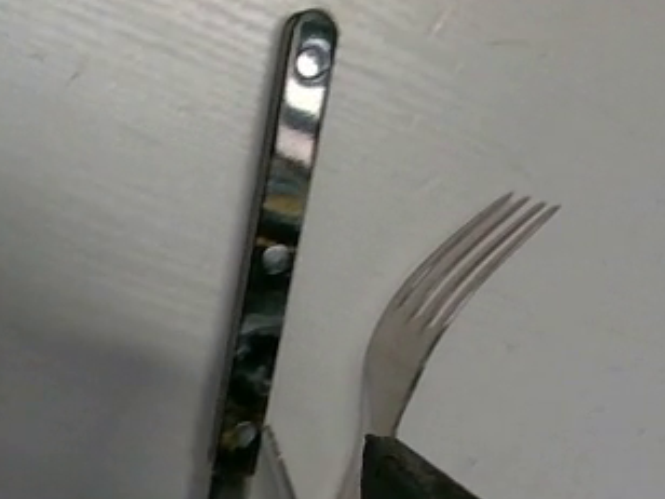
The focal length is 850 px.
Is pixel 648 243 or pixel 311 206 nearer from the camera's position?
pixel 311 206

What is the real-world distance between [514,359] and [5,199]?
14.5cm

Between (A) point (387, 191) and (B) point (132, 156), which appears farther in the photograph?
(A) point (387, 191)

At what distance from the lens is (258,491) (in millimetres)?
229

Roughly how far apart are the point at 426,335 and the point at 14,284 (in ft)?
0.361

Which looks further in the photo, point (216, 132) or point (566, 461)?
point (566, 461)

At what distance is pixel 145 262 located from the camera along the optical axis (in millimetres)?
207

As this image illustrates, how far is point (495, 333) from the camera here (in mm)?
244

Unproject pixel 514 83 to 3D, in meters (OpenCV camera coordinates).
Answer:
(0.045, -0.041, 0.231)

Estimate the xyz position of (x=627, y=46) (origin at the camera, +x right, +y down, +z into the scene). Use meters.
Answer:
(0.074, -0.051, 0.240)

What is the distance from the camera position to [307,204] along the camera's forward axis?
0.716 feet

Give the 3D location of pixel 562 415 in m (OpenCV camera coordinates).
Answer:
(0.067, 0.049, 0.257)

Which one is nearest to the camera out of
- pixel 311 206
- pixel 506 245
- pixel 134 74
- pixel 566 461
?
pixel 134 74

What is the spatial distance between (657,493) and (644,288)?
6.9 centimetres

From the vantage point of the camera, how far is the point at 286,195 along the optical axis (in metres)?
0.208

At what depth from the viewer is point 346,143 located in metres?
0.219

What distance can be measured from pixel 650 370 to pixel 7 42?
201 mm

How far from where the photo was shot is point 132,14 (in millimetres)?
195

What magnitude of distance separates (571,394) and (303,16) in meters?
0.134

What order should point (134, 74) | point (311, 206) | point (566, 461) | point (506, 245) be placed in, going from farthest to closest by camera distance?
point (566, 461) > point (506, 245) > point (311, 206) > point (134, 74)

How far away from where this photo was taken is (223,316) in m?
0.216

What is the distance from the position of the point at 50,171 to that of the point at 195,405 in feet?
0.231

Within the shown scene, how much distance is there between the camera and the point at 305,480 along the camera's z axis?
23.3cm
